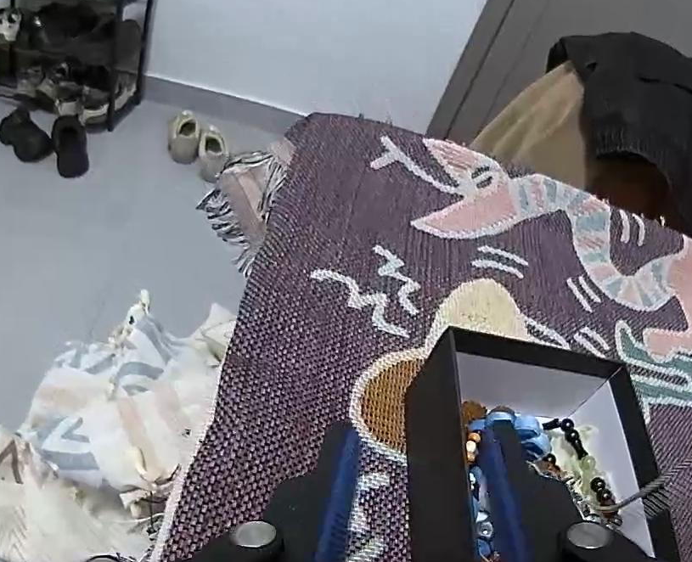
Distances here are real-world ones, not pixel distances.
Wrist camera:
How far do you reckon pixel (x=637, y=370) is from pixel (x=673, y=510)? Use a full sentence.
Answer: In the real scene, pixel (x=637, y=370) and pixel (x=673, y=510) are separated by 4.4 inches, point to point.
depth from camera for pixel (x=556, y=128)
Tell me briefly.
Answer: The camera sees pixel (x=556, y=128) at a depth of 23.1 inches.
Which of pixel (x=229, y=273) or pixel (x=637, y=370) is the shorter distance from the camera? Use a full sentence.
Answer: Comparing pixel (x=229, y=273) and pixel (x=637, y=370), the smaller distance from the camera belongs to pixel (x=637, y=370).
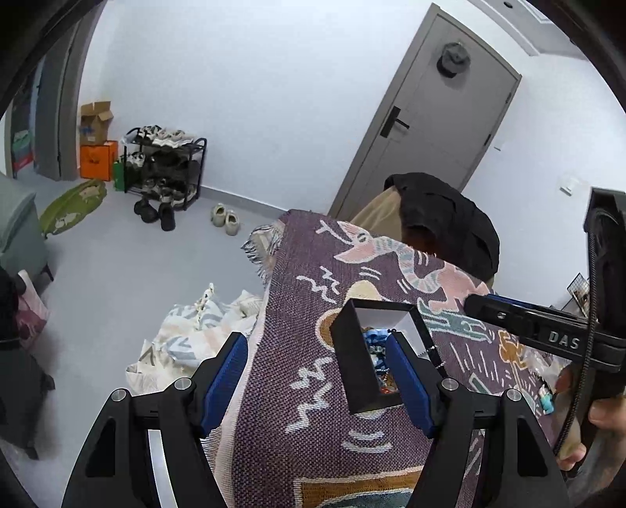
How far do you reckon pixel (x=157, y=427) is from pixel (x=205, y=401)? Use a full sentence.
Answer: In the real scene, pixel (x=157, y=427) and pixel (x=205, y=401) are separated by 0.9 inches, point to point.
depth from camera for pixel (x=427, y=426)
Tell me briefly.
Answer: The camera sees pixel (x=427, y=426) at a depth of 2.4 inches.
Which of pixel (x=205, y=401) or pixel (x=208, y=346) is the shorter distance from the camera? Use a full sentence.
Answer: Comparing pixel (x=205, y=401) and pixel (x=208, y=346), the smaller distance from the camera belongs to pixel (x=205, y=401).
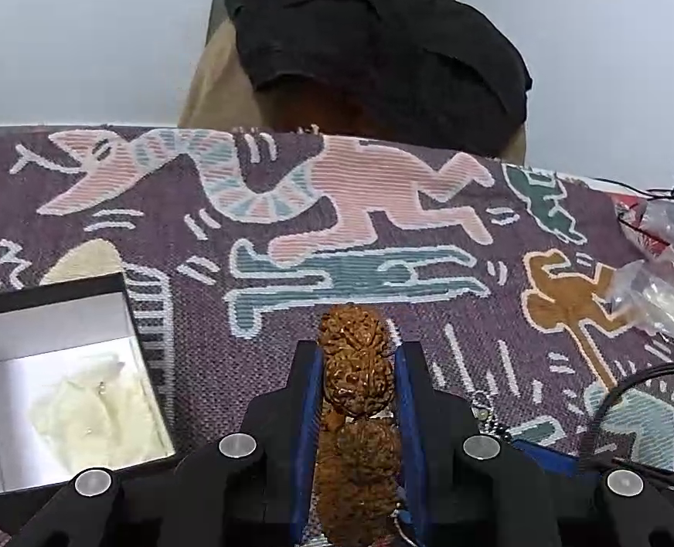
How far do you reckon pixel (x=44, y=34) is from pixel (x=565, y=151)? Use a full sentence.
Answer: In the real scene, pixel (x=44, y=34) and pixel (x=565, y=151) are separated by 67.1 inches, point to point.
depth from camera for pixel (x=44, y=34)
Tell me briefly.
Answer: The camera sees pixel (x=44, y=34) at a depth of 49.1 inches.
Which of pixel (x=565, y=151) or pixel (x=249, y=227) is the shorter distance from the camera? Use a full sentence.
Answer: Comparing pixel (x=565, y=151) and pixel (x=249, y=227), the smaller distance from the camera belongs to pixel (x=249, y=227).
